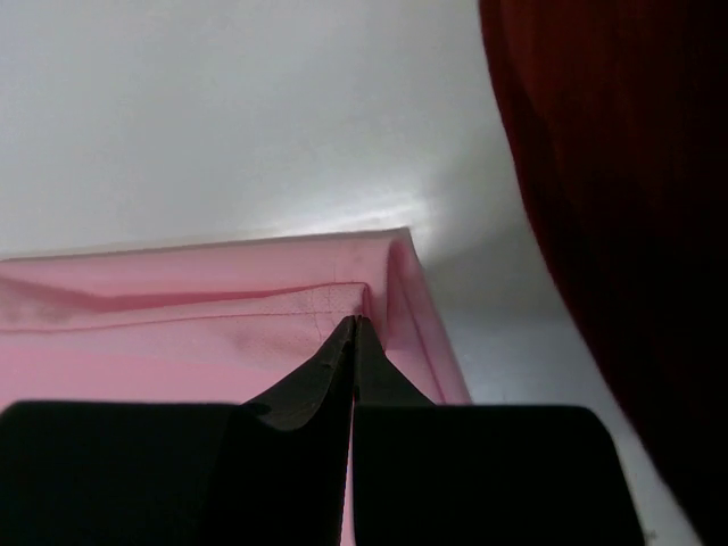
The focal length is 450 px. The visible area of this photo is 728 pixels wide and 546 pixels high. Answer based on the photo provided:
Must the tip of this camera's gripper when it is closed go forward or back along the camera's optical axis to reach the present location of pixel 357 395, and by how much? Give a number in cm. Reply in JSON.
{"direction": "back", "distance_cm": 6.4}

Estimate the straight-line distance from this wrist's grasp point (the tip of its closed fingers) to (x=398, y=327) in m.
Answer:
0.019

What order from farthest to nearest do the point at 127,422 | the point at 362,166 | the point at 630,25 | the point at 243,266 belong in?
the point at 243,266 > the point at 362,166 > the point at 630,25 > the point at 127,422

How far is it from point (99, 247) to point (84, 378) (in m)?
0.078

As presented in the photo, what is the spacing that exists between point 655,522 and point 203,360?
0.184 metres

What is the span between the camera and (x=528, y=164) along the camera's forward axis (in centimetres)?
13.1

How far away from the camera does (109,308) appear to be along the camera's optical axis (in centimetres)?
20.3

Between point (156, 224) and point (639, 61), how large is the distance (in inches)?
6.82

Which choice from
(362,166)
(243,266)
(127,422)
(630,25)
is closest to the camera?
(127,422)

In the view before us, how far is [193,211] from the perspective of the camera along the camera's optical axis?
17.1 cm

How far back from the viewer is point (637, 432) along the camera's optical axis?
0.473 feet

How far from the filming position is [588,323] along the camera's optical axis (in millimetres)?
139

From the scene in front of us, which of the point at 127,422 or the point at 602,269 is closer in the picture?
the point at 127,422

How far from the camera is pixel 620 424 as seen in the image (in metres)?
0.145

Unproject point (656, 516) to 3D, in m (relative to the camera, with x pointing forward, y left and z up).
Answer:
(0.151, -0.097, -0.084)

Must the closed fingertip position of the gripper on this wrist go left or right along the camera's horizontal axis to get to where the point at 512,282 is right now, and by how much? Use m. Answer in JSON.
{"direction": "right", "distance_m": 0.050}

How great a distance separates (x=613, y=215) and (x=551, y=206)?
1.8 cm

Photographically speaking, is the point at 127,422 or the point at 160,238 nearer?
the point at 127,422

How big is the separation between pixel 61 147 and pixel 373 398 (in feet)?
0.589

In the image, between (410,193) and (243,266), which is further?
(243,266)

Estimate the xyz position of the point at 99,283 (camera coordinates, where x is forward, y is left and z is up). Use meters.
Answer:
(0.200, 0.124, -0.006)

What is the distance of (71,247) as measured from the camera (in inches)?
7.74

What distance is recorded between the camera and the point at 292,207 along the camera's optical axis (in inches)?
6.22

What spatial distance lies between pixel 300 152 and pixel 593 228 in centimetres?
9.6

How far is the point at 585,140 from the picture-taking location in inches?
4.97

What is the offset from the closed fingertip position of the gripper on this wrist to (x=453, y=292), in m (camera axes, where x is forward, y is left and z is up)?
(0.000, -0.032, 0.011)

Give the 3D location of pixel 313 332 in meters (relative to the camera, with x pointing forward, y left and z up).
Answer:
(0.170, 0.023, -0.024)
